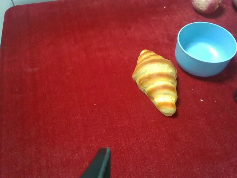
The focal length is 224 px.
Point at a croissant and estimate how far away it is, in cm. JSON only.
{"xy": [156, 82], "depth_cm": 37.8}
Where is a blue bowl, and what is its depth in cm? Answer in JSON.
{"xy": [205, 48], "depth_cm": 46.0}
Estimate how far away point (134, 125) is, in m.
0.37
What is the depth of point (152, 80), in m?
0.38
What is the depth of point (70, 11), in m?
0.54
